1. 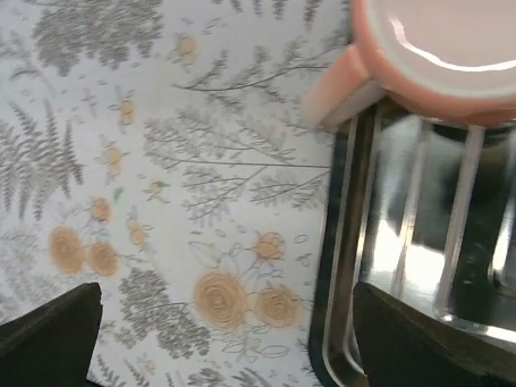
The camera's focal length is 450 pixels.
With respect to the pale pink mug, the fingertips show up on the left side of the frame.
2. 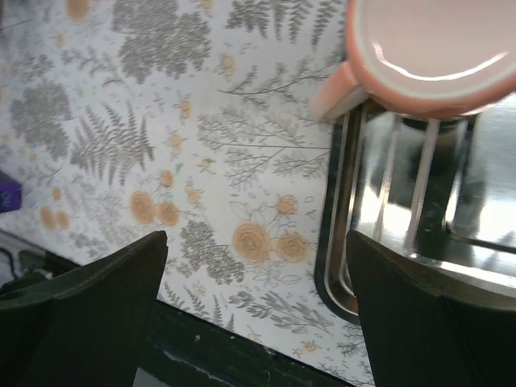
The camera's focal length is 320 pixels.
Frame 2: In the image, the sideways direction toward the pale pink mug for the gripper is right.
